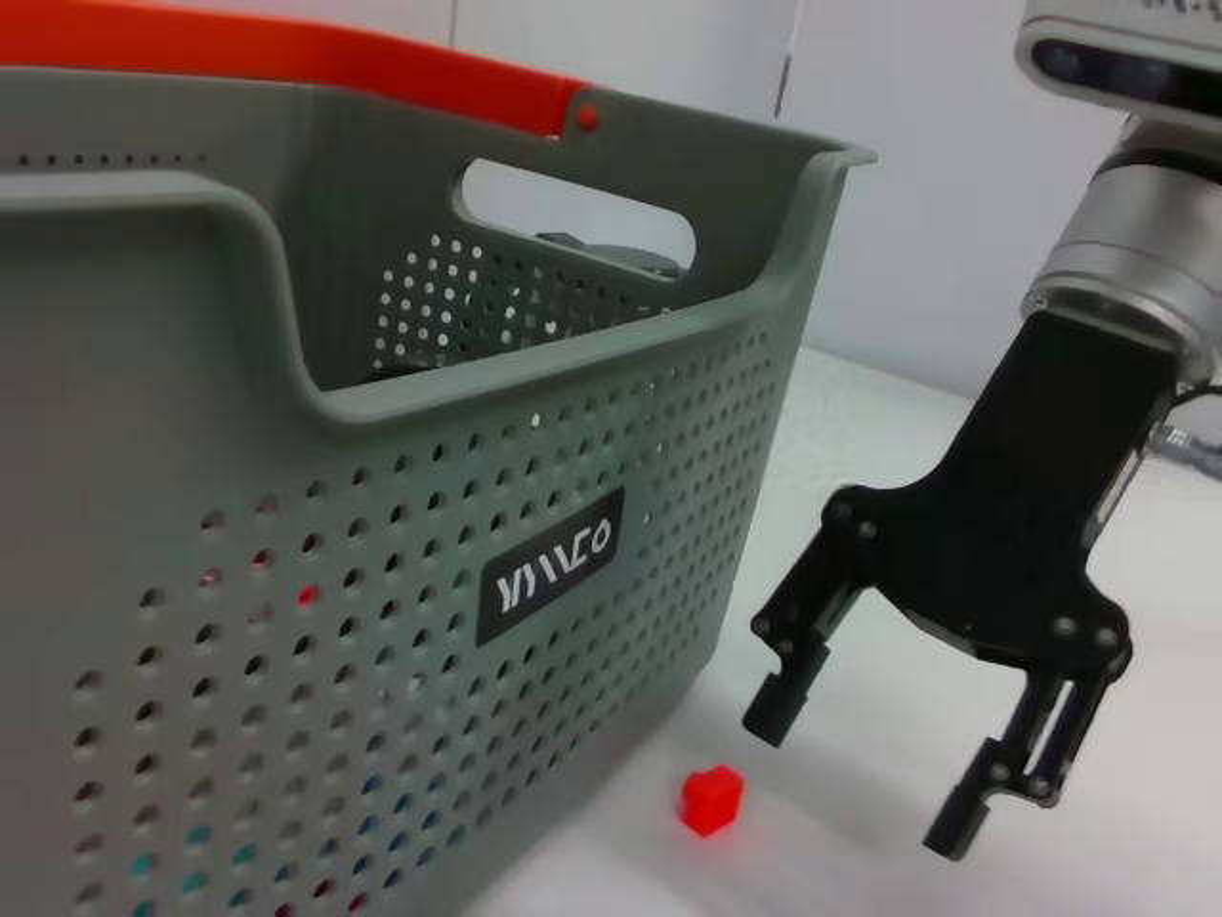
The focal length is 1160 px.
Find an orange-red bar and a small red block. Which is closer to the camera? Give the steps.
Orange-red bar: at (44, 33), depth ≈ 38.6 cm
Small red block: at (715, 791), depth ≈ 34.9 cm
Compare the depths: 34.9 < 38.6
Closer to the camera: small red block
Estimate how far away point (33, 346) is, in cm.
14.2
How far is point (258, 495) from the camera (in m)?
0.184
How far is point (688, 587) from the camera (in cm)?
36.3
